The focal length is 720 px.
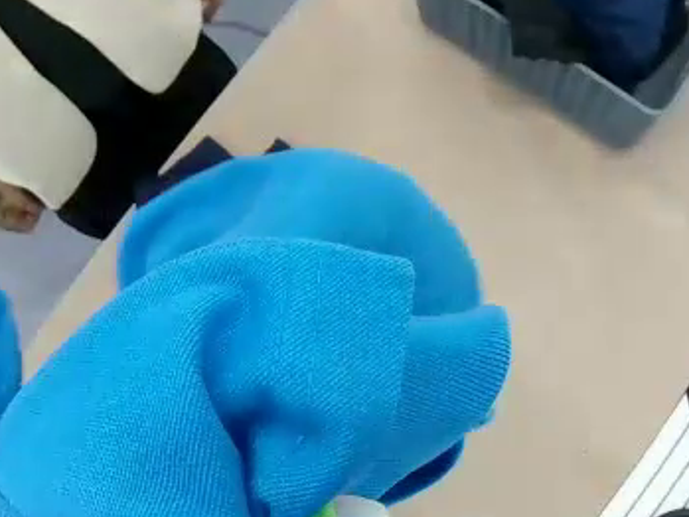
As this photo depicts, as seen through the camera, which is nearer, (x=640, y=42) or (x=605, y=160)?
(x=640, y=42)

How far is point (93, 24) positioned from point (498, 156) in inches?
18.92

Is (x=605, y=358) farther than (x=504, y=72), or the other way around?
(x=504, y=72)

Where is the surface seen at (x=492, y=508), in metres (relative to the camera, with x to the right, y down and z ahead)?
(0.150, 0.249, 0.678)

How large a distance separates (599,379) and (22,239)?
5.091ft

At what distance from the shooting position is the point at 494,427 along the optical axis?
69.3cm

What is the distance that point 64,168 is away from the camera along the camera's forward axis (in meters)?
0.866

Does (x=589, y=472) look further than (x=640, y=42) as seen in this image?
Yes

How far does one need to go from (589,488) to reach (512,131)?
38.0 cm

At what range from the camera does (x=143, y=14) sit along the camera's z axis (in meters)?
0.827

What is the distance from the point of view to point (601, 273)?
0.708 metres

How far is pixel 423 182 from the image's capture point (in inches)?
29.39

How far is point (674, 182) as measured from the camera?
0.715m

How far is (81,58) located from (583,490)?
0.731 m

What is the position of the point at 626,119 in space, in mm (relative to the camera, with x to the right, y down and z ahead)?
(275, -135, 651)

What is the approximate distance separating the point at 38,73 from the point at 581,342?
0.653 m

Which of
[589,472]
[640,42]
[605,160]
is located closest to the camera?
[640,42]

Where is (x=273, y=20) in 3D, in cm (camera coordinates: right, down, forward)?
(-18.2, -62.4, 180.1)

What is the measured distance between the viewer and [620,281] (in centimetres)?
70.4

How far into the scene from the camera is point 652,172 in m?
0.720

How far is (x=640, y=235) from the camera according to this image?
710mm

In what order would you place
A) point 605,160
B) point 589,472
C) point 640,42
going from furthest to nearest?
point 605,160 > point 589,472 > point 640,42

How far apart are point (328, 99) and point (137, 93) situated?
0.283 m
